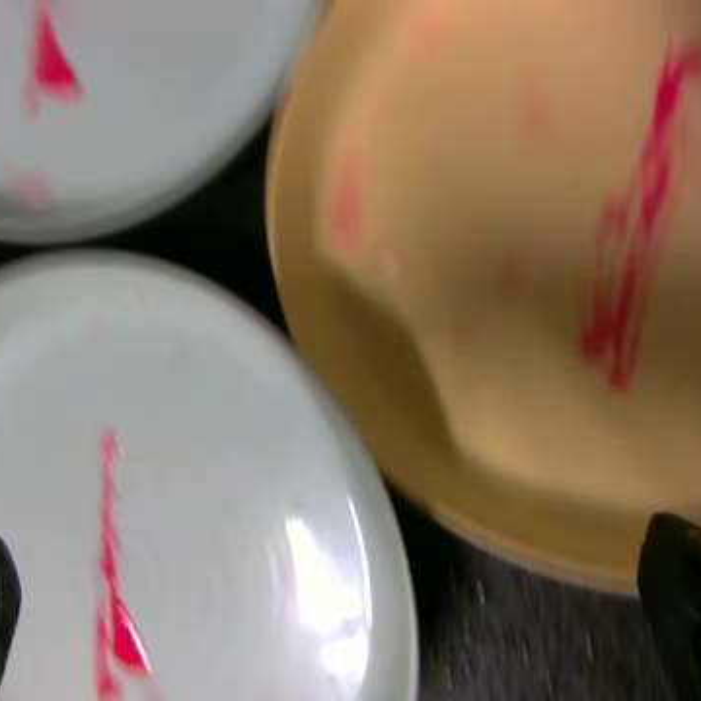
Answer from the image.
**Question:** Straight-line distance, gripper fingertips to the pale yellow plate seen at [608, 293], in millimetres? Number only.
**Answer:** 109

